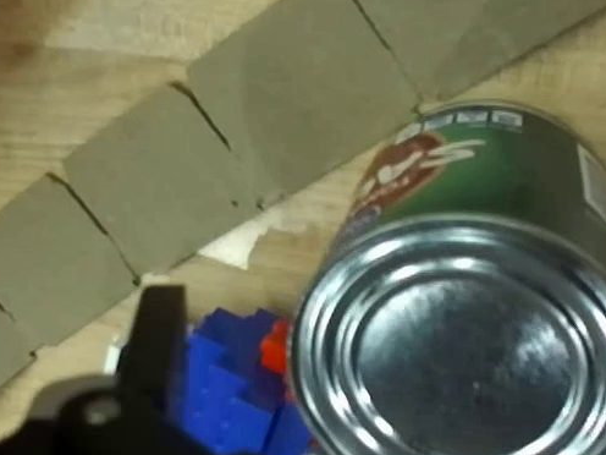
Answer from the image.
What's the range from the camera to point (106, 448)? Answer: Point (106, 448) sits about 0.106 metres away.
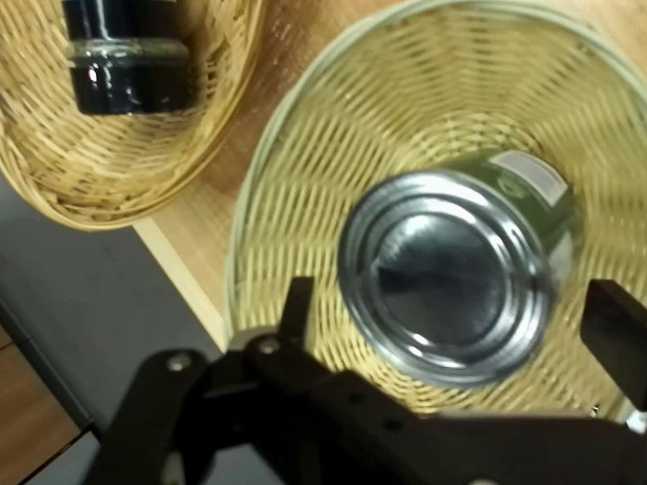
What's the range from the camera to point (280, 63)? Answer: Point (280, 63) sits about 0.236 metres away.
